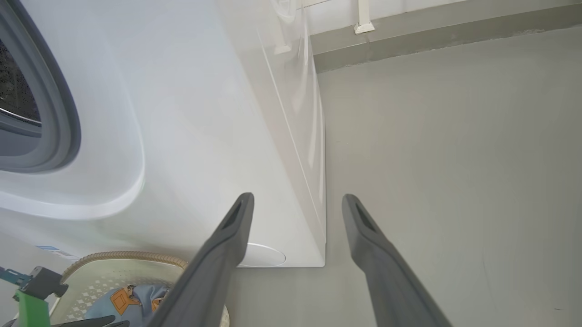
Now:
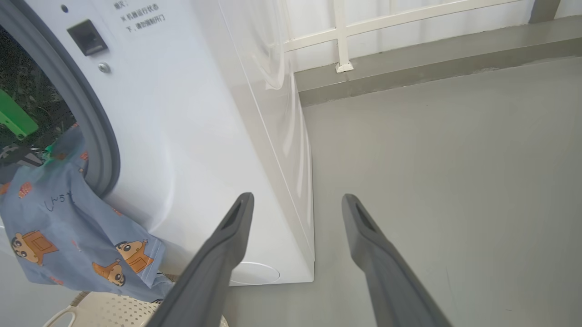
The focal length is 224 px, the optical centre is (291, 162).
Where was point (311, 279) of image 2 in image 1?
[321, 263]
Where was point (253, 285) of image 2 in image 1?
[257, 267]
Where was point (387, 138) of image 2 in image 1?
[412, 108]
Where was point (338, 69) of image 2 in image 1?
[357, 29]
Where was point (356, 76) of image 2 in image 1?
[378, 37]
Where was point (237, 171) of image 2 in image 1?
[225, 123]
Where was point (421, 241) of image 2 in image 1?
[452, 225]
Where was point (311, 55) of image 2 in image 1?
[326, 13]
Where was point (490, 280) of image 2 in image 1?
[536, 272]
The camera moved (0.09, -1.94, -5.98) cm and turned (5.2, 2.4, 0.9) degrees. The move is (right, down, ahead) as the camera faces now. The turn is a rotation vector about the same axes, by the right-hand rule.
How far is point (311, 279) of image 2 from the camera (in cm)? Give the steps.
Match in image 1: (321, 263)
Lens distortion: small
Corrected for the turn = (321, 263) rotated by (-5.2, -2.4, -0.9) degrees = (314, 288)
Parallax in y = 288 - 279 = 9 px, too small to triangulate
Depth ≈ 36.2 cm
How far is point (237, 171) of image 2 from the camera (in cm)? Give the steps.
Match in image 1: (225, 123)
Lens distortion: small
Corrected for the turn = (225, 123) rotated by (-5.2, -2.4, -0.9) degrees = (215, 144)
Parallax in y = 144 - 171 = -27 px
Pixels from centre = 144 - 162 = -18 px
Depth = (focal length × move down - pixels from centre × move ahead) / parallax = (224 × (-1.94) - (-18) × (-5.98)) / (-27) = (-434.56 - 107.64) / (-27) = -542.2 / (-27) = 20.1 cm
